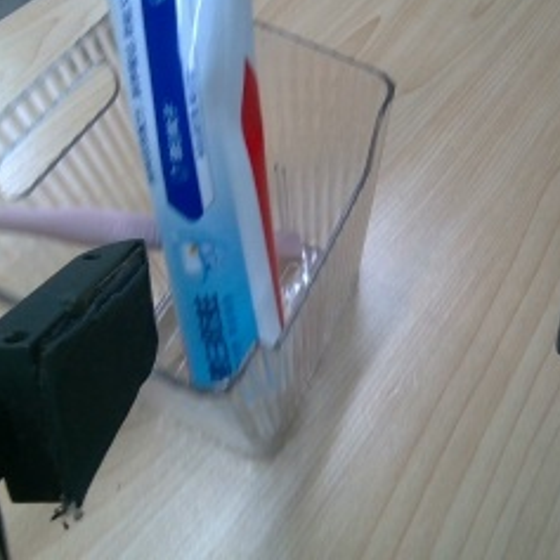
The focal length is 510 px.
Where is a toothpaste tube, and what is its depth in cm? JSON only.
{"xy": [180, 31], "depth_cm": 14.2}
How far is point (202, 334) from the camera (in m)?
0.17
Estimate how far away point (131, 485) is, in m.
0.20
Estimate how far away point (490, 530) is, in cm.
18.9
